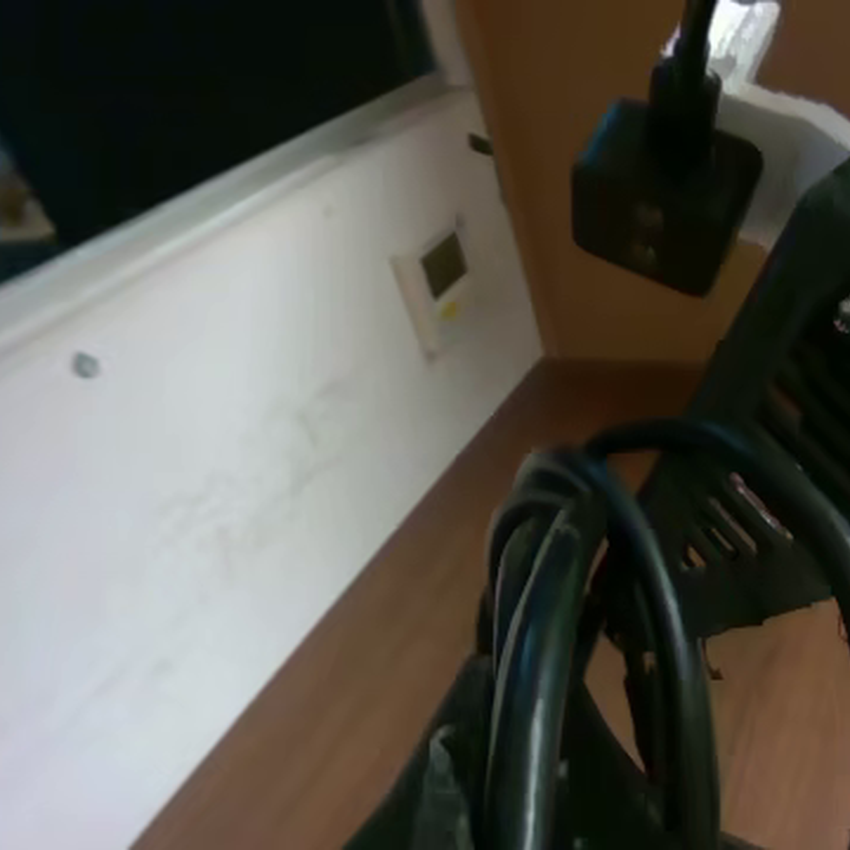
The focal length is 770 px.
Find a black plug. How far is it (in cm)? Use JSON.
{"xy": [664, 173], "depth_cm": 18.1}
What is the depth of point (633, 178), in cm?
18.4
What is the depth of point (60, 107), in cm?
131.4
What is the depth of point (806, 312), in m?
0.125
